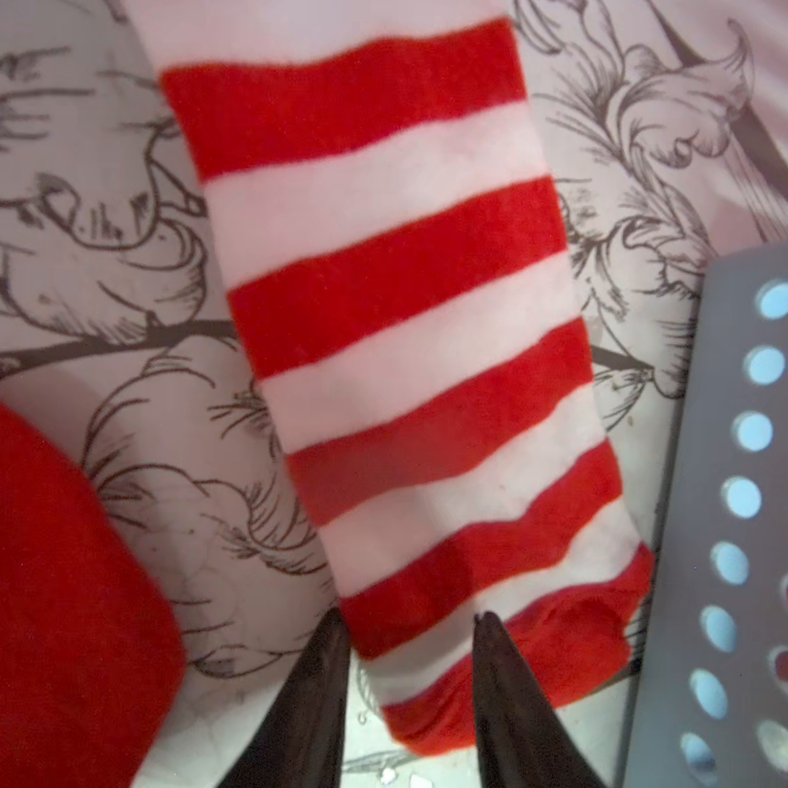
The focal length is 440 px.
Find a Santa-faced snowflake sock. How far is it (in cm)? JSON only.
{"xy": [353, 113], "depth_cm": 7.9}
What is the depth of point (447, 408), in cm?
8.8
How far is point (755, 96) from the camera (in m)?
0.128
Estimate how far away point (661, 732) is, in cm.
11.1
